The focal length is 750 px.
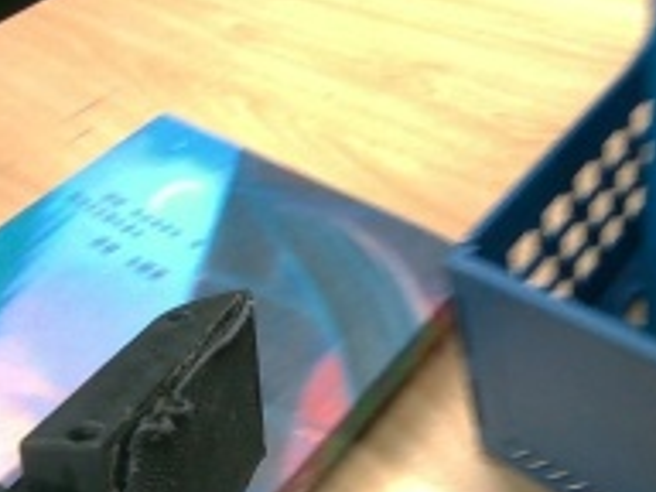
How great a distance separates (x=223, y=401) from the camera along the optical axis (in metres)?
0.086

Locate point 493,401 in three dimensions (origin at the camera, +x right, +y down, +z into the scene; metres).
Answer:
(0.047, 0.044, 0.203)

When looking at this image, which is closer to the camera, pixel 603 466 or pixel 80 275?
pixel 603 466

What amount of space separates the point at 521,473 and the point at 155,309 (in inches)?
5.35

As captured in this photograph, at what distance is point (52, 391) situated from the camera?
258 mm

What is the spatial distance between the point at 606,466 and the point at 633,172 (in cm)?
10.5

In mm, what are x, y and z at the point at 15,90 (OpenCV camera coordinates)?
(-175, -88, 471)

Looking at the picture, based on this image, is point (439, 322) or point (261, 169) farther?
point (261, 169)

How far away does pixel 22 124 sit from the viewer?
0.442 metres

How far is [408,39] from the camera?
0.421m

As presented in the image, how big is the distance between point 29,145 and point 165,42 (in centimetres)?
10.4

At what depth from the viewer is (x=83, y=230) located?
0.306 m

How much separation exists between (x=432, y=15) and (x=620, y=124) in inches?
9.69

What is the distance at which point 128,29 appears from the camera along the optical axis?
501mm

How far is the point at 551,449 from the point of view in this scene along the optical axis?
197mm

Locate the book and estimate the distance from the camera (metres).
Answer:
[90,336], 0.270 metres

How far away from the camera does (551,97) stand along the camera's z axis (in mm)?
355
